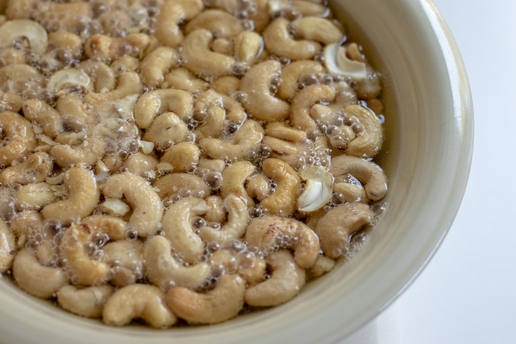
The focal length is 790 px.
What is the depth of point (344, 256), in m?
0.30
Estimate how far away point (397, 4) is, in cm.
33.1
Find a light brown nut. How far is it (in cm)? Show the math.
Location: (209, 300)
Opposite edges: (170, 308), (243, 294)
Size in pixels = √((243 - 170)² + (308 - 294)²) = 74 px
Real size ≈ 2.6 cm
Distance from the camera = focal length × real size / size in pixels = 790 × 2.6 / 74 = 27.8 cm
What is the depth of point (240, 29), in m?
0.37
